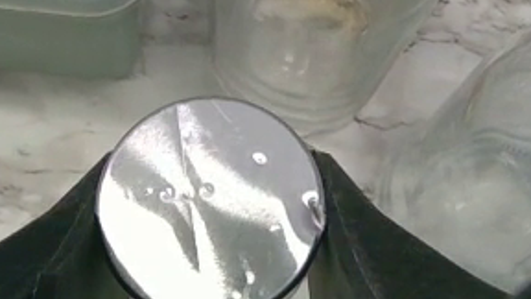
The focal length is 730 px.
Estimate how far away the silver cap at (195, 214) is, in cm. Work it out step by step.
Physical span: about 3.3 cm
Endpoints: (107, 244), (317, 174)
Span in pixels = sqrt((317 - 107)^2 + (244 - 174)^2) = 221 px
Depth = focal length * physical span / span in pixels = 730 * 3.3 / 221 = 10.9 cm
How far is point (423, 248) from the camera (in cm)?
9.3
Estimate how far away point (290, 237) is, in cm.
10.7
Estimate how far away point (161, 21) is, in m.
0.38
